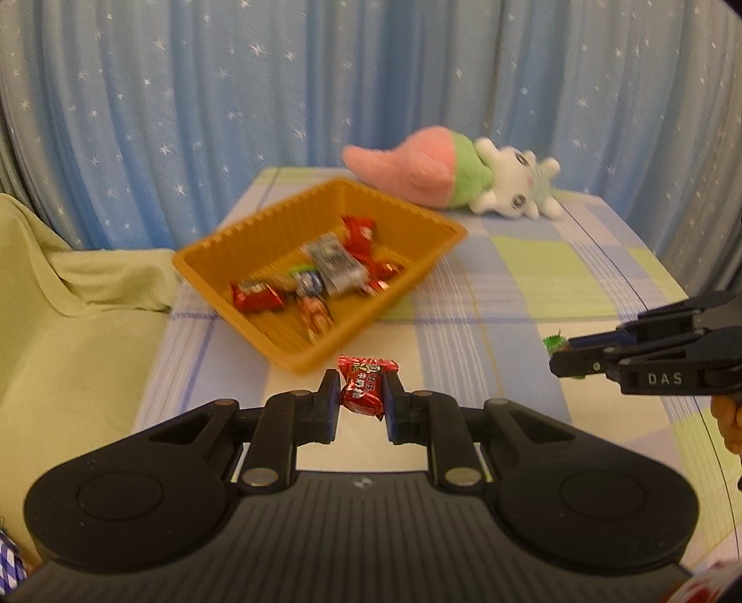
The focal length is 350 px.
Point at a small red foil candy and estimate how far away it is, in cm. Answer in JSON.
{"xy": [361, 392], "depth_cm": 15.0}
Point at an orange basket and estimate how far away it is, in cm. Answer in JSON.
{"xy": [261, 246], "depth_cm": 41.0}
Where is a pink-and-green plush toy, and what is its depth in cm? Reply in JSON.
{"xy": [439, 170], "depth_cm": 47.0}
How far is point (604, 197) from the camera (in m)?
0.796
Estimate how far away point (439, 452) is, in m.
0.069
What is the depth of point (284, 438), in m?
0.075
